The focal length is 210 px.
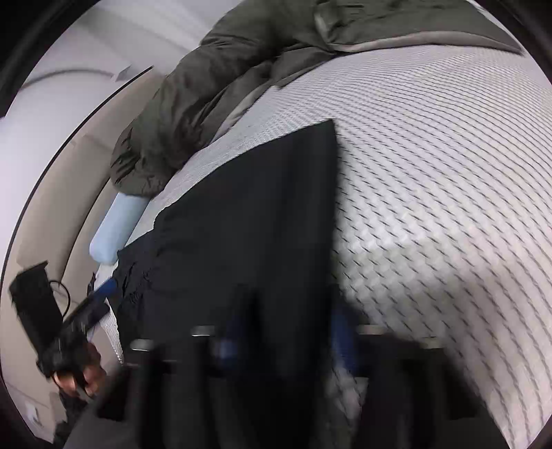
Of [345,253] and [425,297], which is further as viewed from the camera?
[345,253]

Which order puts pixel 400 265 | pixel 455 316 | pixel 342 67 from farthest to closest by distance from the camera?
1. pixel 342 67
2. pixel 400 265
3. pixel 455 316

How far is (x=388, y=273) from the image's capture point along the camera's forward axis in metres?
0.106

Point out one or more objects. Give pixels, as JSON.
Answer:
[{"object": "pants", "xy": [248, 221]}]

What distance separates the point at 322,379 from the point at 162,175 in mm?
781

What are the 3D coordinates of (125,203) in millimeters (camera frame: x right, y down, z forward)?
(-656, -131, 693)

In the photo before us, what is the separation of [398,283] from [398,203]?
54mm

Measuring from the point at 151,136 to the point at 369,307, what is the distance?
29.33 inches

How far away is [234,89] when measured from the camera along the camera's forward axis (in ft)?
1.626

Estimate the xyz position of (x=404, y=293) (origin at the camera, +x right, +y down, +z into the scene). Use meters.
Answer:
(0.063, 0.030, 0.095)

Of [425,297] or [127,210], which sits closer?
[425,297]

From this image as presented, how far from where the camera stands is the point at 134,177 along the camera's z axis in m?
0.680

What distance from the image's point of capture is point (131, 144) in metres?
0.656

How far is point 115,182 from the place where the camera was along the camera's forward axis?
2.232 feet

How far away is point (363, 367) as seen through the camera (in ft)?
0.197

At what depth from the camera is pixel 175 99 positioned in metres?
0.488

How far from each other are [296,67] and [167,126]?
0.416 meters

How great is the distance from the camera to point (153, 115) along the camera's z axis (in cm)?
50.5
